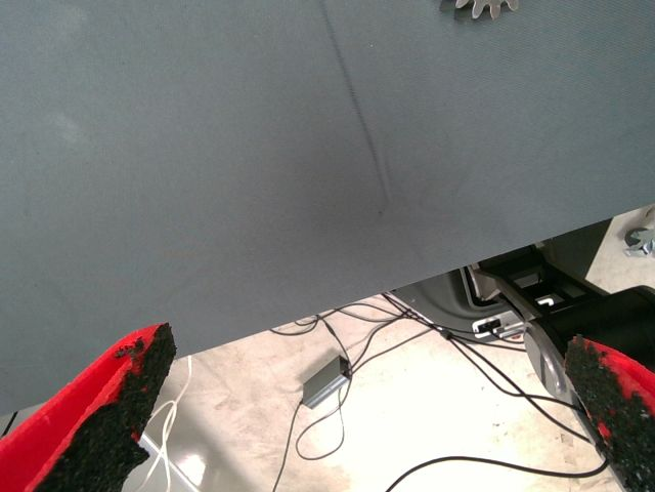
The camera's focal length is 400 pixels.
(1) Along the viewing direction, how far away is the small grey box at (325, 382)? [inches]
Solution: 59.4 inches
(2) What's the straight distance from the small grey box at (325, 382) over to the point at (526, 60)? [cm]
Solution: 141.6 centimetres
